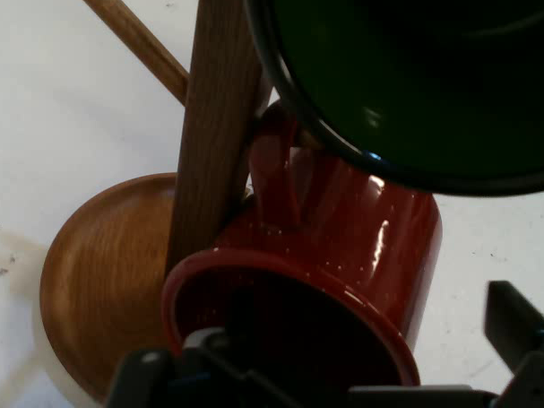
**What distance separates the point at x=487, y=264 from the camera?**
14 inches.

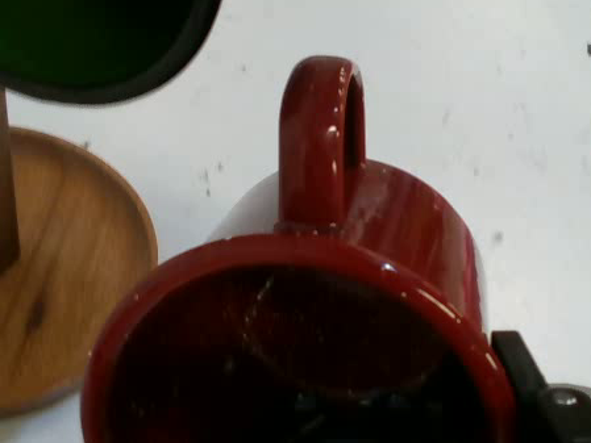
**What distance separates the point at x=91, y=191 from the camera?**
15 inches.

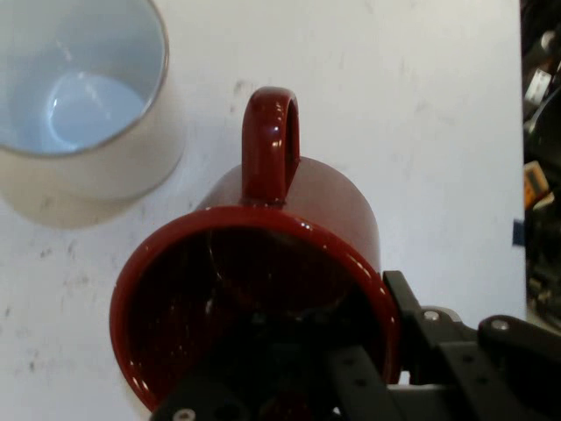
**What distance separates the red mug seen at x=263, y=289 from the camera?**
8 inches.

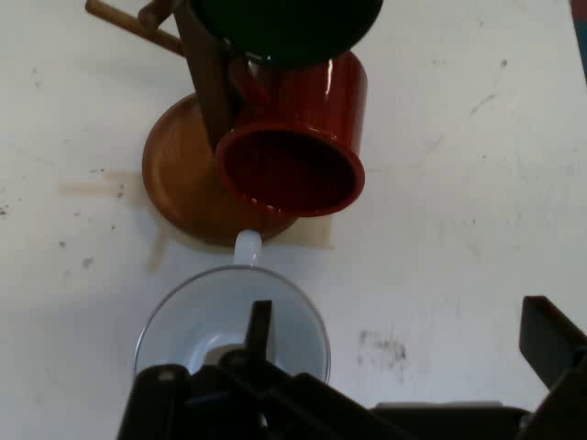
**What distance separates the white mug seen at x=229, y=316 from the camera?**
15 inches.

